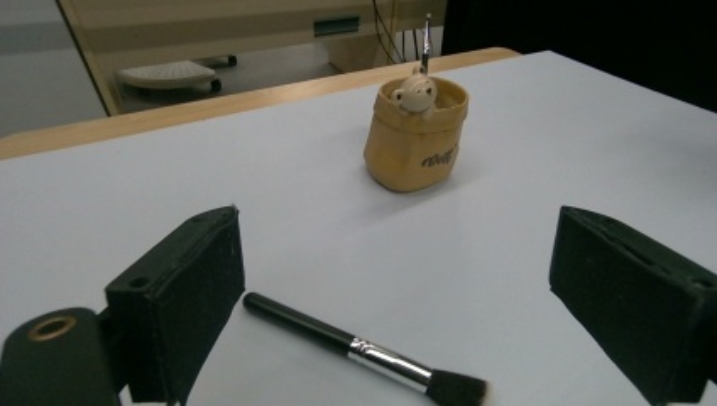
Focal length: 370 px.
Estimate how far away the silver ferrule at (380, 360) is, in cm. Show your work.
Physical size ~ 4.4 cm
Edges: (351, 347), (428, 381)
Apparent size = sqrt((428 - 351)**2 + (381 - 347)**2) = 84 px
Distance = focal length * physical size / apparent size = 370 * 4.4 / 84 = 19.4 cm
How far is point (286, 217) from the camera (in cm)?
29.4
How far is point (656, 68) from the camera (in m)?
1.04
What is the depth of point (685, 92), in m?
1.00
